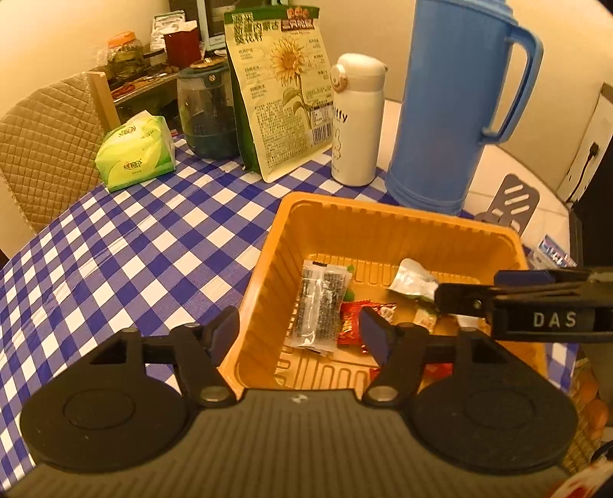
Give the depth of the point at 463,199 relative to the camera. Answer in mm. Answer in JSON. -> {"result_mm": 363}
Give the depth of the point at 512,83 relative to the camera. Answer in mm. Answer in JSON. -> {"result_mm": 623}
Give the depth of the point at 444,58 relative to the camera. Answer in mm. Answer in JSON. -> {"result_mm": 231}
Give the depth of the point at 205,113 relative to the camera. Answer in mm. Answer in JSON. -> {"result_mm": 401}
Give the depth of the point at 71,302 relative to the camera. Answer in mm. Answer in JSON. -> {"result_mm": 286}
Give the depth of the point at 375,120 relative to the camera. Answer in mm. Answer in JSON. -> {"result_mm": 343}
